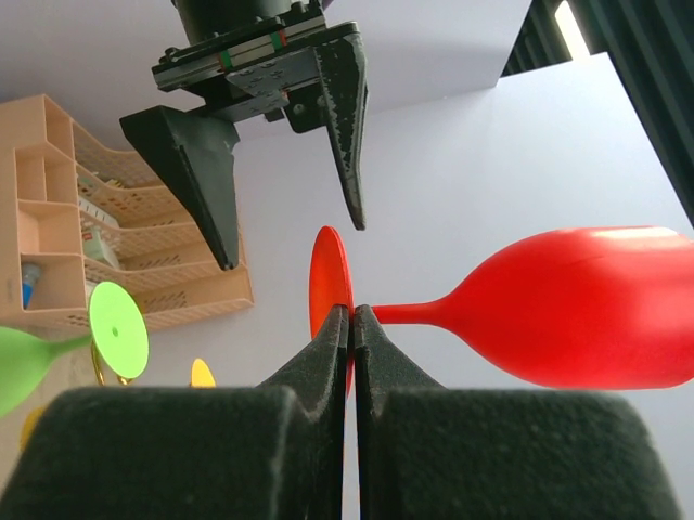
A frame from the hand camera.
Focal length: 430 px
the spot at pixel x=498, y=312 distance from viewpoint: 18.2cm
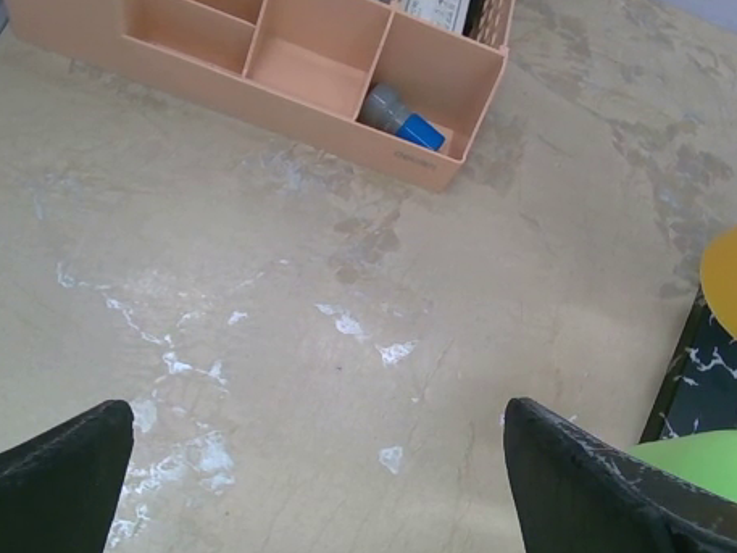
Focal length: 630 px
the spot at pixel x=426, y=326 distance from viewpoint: 43.8cm
